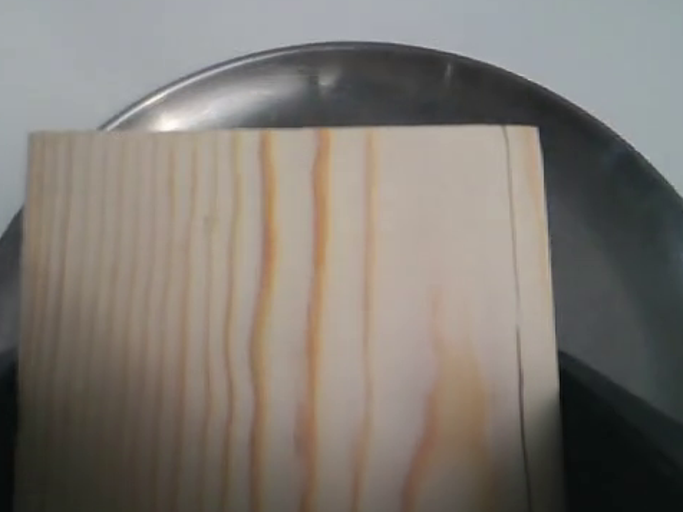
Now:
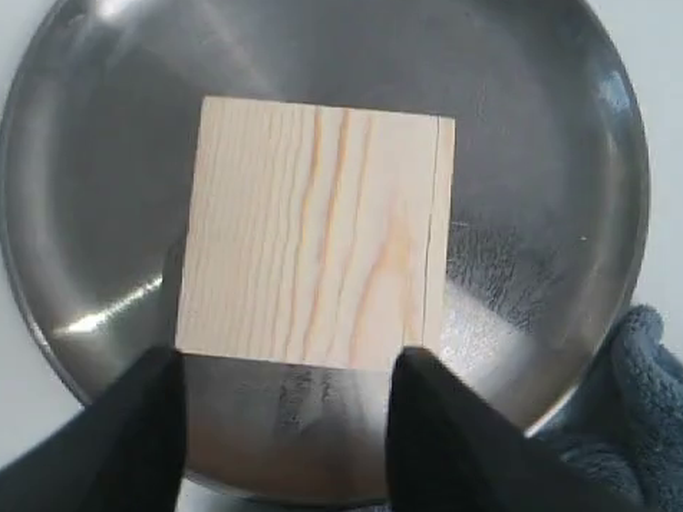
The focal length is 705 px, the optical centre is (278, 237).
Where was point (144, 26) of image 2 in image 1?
hidden
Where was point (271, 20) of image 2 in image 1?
hidden
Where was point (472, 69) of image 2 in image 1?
hidden
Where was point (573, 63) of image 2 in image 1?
[645, 233]
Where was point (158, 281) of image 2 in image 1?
hidden
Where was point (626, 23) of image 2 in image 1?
out of view
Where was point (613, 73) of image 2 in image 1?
out of view
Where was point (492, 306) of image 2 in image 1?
out of view
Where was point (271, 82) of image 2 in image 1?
hidden
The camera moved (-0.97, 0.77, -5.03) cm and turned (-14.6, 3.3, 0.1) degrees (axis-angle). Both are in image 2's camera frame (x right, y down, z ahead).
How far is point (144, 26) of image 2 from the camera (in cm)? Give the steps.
In image 1: hidden, so can't triangulate
Depth ~ 30.5 cm
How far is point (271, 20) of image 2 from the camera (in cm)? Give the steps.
In image 1: hidden, so can't triangulate
Depth ~ 30.5 cm
